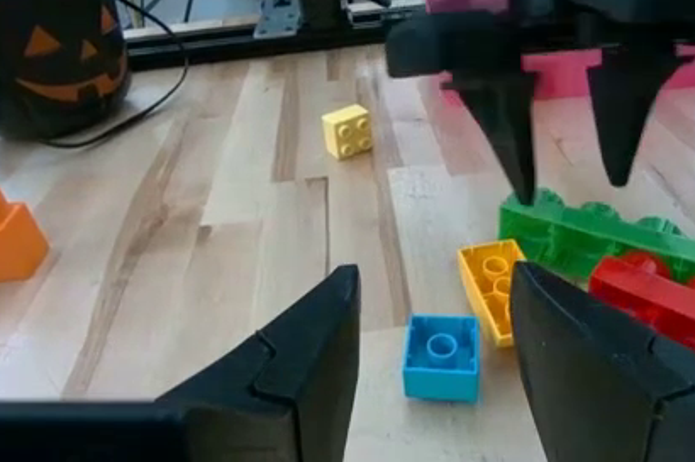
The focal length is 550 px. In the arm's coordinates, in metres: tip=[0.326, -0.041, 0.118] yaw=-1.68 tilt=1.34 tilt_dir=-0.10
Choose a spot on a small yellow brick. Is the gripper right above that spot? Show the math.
Small yellow brick: pixel (348, 131)
Going straight down, the gripper lands: below the image
Error right in the image ≈ -0.051 m
Error up in the image ≈ 0.296 m
Image right, in the arm's axes = (cos(yaw), sin(yaw)) = (cos(-1.68), sin(-1.68)) = (-0.109, -0.994)
Image up, in the arm's axes = (-sin(yaw), cos(yaw)) = (0.994, -0.109)
Move = error right * image right + error up * image up = -0.051 * (-0.109, -0.994) + 0.296 * (0.994, -0.109) = (0.300, 0.018) m
Target = tip + move = (0.326, -0.041) + (0.300, 0.018) = (0.626, -0.023) m
Distance to move = sqrt(0.300^2 + 0.018^2) = 0.301 m
Lined up (within 0.02 m)? 0.301 >= 0.02, so no
